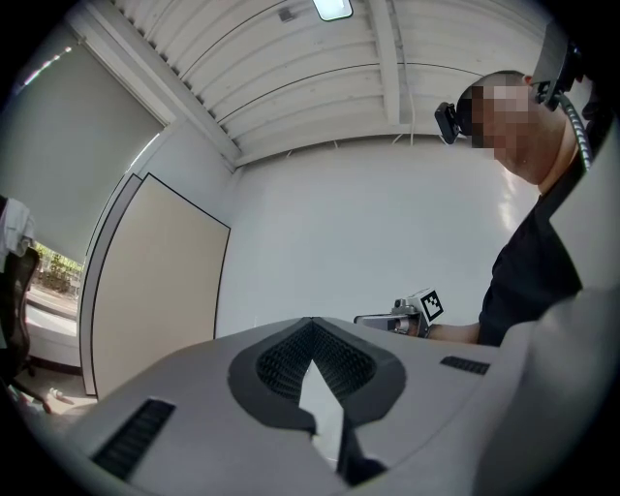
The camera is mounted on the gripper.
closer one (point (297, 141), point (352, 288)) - point (352, 288)
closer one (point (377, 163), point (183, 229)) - point (183, 229)
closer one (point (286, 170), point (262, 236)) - point (262, 236)
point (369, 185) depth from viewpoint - 106.7 cm
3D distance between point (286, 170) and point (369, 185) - 95.0 cm
